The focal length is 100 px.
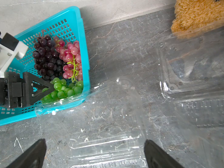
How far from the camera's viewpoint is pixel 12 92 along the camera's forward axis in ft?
0.521

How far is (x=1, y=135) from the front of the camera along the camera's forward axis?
302mm

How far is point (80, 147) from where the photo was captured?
0.254 m

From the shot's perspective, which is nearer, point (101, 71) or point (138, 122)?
point (138, 122)

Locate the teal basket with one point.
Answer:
[3,119]

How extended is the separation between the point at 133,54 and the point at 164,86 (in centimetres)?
11.6

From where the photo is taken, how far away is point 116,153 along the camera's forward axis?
23.9 cm

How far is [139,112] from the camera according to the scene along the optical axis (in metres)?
0.261

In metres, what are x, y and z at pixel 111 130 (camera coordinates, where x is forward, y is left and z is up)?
(0.256, 0.003, -0.109)

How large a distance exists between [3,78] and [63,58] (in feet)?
0.499

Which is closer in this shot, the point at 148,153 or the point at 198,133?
the point at 148,153

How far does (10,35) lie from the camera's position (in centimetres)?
17.9

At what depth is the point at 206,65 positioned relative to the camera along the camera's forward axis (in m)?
0.272

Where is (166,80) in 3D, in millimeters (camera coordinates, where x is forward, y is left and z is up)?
(275, -131, 7)

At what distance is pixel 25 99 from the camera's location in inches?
6.80

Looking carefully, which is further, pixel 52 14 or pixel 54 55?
pixel 52 14

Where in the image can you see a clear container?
(106, 114)

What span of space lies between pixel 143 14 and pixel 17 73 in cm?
38.2

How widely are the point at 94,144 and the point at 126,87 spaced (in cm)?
16.0
